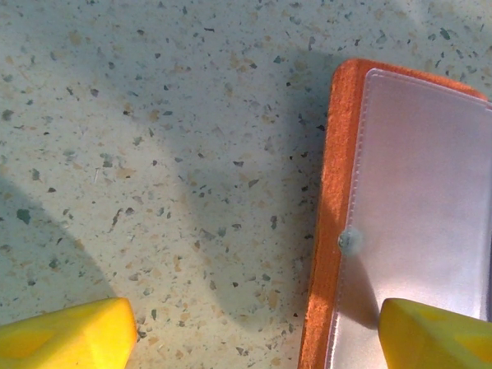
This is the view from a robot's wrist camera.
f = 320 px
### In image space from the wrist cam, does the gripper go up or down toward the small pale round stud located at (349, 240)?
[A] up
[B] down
[A]

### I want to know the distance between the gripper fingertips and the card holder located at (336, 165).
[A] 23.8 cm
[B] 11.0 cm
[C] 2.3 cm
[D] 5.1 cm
[D]

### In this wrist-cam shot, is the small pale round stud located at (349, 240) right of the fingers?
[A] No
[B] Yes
[B]

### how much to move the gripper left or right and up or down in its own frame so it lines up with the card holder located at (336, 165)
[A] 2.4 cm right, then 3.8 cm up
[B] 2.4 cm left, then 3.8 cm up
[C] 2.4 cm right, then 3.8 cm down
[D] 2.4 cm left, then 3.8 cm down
[A]

